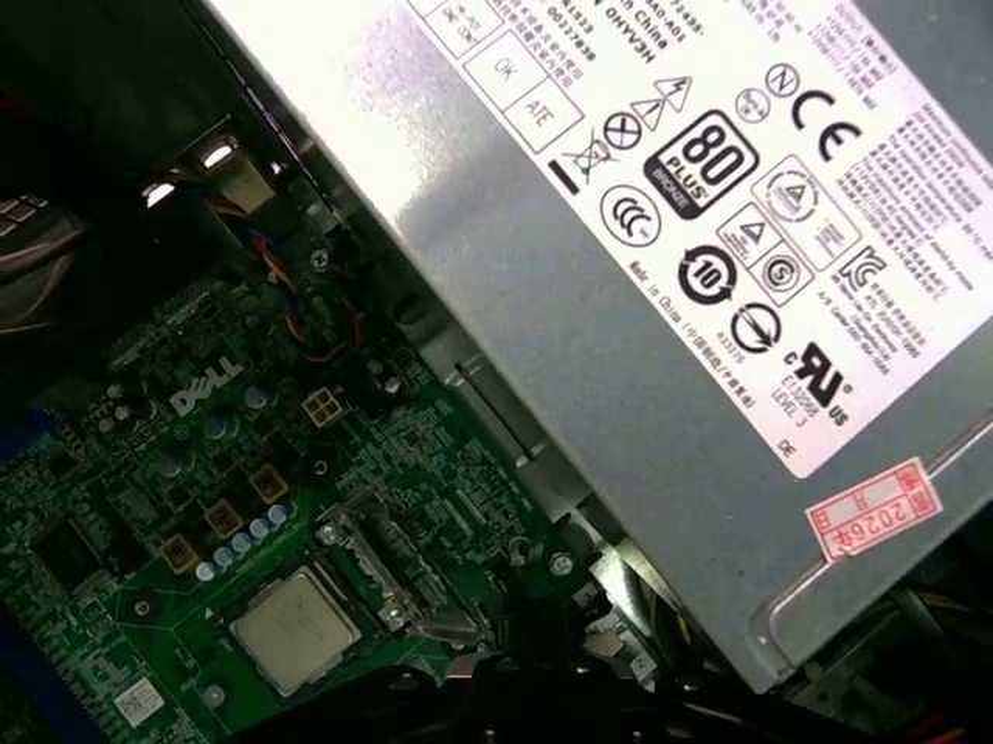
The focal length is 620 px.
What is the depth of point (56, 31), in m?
0.108
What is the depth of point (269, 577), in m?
0.203
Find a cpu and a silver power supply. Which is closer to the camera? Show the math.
Cpu: at (297, 628), depth ≈ 20.0 cm
Silver power supply: at (667, 233), depth ≈ 7.0 cm
Depths: 7.0 < 20.0
Answer: silver power supply
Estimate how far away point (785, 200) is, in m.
0.071
